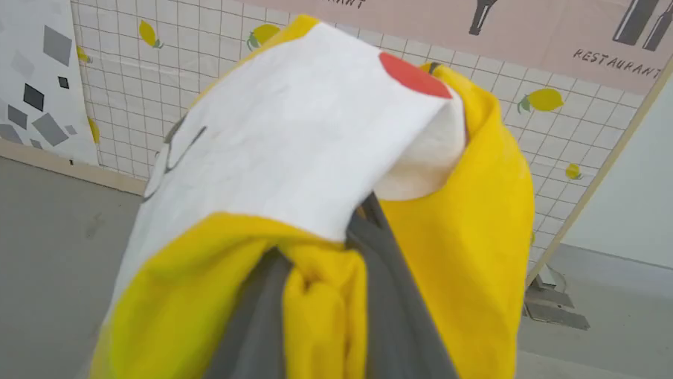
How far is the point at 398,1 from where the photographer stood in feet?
2.17

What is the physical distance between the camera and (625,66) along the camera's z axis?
68.9 centimetres

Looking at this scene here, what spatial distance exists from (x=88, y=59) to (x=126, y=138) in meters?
0.22

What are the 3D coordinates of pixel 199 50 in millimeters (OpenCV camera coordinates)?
(-305, -311, 759)

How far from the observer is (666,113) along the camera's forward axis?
0.91 metres

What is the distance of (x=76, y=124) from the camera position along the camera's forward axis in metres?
0.92

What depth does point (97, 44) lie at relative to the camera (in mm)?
775

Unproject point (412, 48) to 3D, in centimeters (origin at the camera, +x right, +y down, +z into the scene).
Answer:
(15.4, -28.5, 71.1)

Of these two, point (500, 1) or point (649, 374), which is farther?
point (649, 374)

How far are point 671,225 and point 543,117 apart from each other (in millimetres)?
700

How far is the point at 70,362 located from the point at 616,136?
119.7cm

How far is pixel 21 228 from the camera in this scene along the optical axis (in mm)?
889

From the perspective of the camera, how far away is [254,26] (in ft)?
2.34

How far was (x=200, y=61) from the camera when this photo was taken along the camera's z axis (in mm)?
774

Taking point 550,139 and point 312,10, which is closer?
point 312,10

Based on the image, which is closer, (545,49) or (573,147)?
(545,49)

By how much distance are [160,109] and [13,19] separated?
0.41m

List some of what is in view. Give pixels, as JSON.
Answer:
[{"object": "garment", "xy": [316, 132]}]
